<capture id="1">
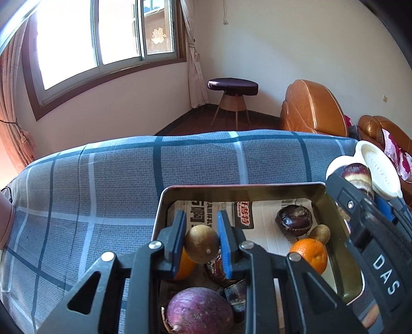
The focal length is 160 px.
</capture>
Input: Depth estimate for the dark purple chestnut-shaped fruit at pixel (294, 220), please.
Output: Approximately 14.6 cm.
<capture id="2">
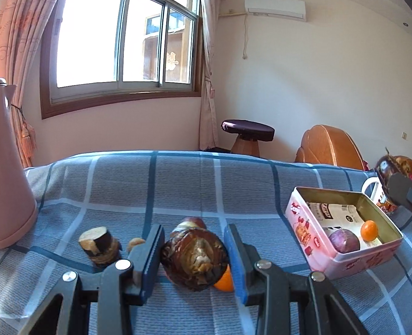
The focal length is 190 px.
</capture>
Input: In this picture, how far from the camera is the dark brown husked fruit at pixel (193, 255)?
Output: Approximately 9.3 cm.
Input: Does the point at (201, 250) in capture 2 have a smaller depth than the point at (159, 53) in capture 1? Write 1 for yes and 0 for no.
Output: 1
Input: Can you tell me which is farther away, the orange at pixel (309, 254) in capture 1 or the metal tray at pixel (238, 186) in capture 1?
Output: The metal tray.
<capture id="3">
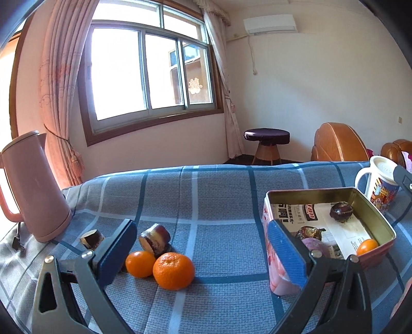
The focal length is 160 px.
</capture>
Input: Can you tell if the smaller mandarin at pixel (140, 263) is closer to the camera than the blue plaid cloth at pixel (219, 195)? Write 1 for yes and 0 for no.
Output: 1
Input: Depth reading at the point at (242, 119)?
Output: Approximately 233.9 cm.
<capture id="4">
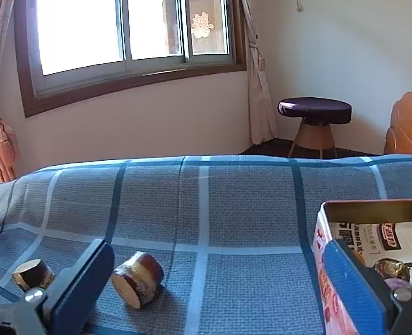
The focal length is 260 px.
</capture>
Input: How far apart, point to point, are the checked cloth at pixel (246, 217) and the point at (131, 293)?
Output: Approximately 14.2 cm.
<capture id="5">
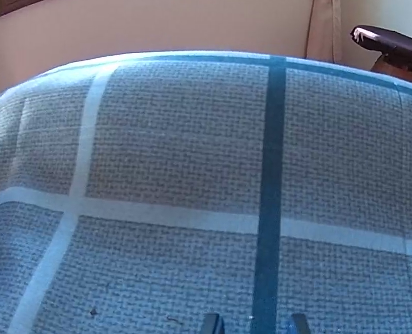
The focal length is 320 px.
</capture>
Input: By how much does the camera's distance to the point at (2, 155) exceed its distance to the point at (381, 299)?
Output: Approximately 6.6 cm.
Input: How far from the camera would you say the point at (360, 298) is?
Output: Approximately 12.3 cm.
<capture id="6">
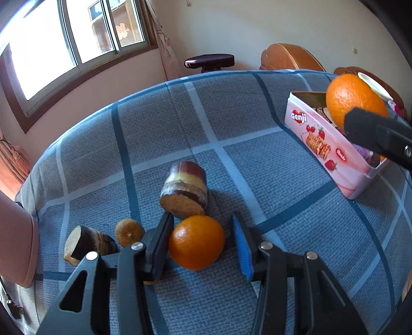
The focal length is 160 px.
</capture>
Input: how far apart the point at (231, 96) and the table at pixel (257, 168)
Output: Approximately 10.6 cm.
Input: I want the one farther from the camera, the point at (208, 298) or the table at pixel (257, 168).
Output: The table at pixel (257, 168).
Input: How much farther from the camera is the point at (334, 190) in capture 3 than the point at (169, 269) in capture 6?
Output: 10.1 cm.
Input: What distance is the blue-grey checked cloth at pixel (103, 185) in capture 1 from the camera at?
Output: Approximately 18.9 cm.
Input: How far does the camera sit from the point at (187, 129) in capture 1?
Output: Approximately 187.5 cm.
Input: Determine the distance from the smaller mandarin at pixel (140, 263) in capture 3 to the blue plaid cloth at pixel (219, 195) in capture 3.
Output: Approximately 17.3 cm.
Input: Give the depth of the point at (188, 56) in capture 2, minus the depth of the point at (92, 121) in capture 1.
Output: 99.8 cm.
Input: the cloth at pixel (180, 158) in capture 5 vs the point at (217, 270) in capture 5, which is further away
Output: The cloth at pixel (180, 158) in capture 5.
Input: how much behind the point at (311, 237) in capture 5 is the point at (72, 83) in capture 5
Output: Approximately 4.6 cm.
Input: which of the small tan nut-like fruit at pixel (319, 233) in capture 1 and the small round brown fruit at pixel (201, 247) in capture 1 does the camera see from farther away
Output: The small tan nut-like fruit.
